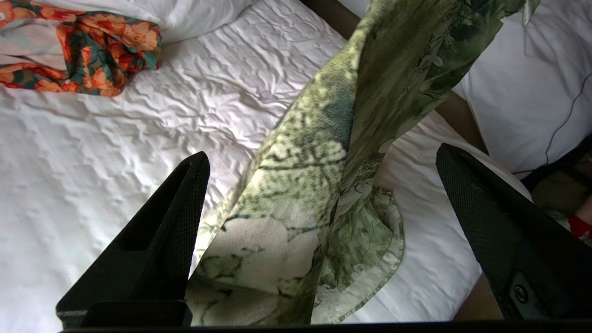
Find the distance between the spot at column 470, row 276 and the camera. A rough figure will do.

66 centimeters

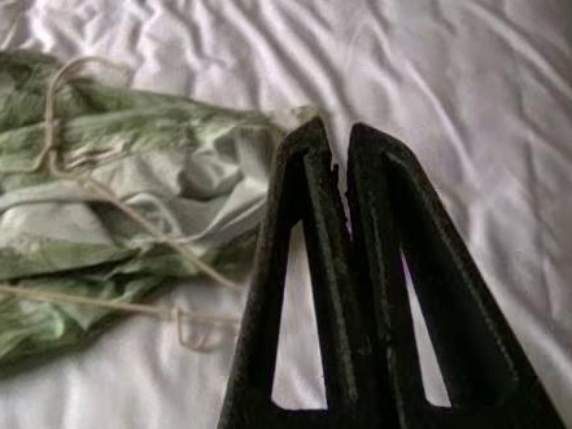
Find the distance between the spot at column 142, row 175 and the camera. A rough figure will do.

71 centimeters

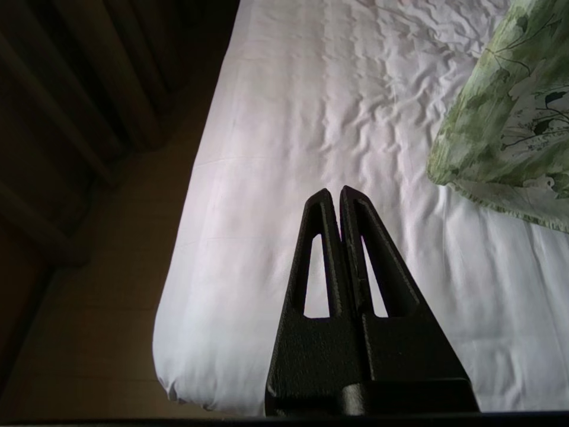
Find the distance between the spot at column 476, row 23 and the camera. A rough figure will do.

84 centimeters

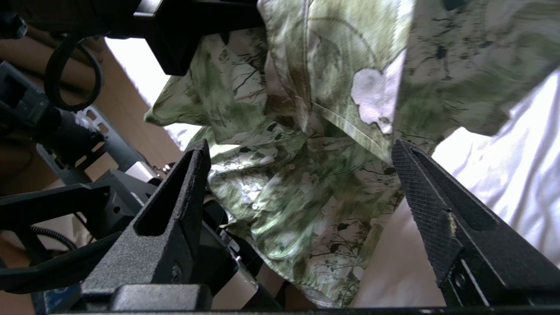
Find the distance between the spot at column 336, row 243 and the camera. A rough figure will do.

52 centimeters

